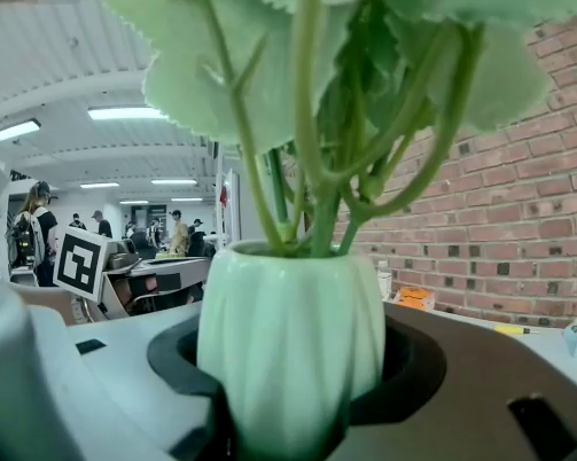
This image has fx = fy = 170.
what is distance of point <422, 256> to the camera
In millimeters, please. 587 millimetres.
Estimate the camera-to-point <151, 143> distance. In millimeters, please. 2684 millimetres.
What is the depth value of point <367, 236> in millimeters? 850 millimetres.
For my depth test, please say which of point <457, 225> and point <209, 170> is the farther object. Point <209, 170>.
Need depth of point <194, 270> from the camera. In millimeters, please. 200 millimetres.
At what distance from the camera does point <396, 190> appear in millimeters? 671 millimetres.
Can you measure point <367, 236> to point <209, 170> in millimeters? 4091 millimetres.
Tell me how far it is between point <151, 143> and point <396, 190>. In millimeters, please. 4059 millimetres.
